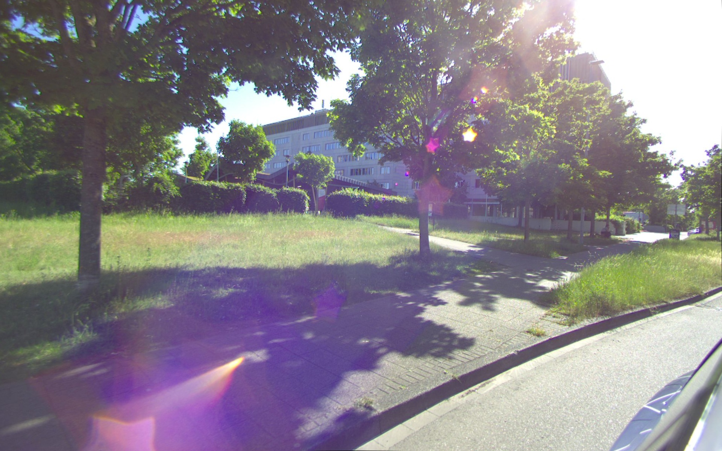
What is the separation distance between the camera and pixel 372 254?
11632mm

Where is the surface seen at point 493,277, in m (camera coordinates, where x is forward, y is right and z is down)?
(8.39, 3.09, 1.22)

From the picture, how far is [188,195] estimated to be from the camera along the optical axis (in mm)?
21309

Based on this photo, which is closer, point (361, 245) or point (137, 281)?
point (137, 281)

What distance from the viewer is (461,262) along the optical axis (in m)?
10.1

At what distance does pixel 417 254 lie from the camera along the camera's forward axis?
1069 cm

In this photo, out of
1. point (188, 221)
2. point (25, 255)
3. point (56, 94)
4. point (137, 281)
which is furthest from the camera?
point (188, 221)

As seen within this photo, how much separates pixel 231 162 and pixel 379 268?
787 inches

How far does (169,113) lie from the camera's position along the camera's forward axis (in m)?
4.67

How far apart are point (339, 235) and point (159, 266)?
9.42 metres

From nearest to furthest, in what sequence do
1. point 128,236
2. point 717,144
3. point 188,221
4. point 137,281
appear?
point 137,281 → point 128,236 → point 188,221 → point 717,144

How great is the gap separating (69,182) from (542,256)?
20.6 m

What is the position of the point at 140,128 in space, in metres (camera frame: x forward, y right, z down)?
(20.68, -11.96, -4.95)

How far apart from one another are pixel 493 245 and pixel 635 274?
882 centimetres

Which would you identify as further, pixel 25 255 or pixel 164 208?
pixel 164 208

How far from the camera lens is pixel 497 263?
11.2 metres

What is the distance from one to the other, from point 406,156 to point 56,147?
1243 inches

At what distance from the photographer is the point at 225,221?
19.0 m

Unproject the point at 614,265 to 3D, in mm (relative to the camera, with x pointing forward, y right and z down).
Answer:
(8214, 5678, 950)

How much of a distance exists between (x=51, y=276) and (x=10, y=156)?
3705 cm

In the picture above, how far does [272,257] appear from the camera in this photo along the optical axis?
9873 millimetres

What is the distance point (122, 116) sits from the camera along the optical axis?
566 cm

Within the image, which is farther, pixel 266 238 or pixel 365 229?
pixel 365 229
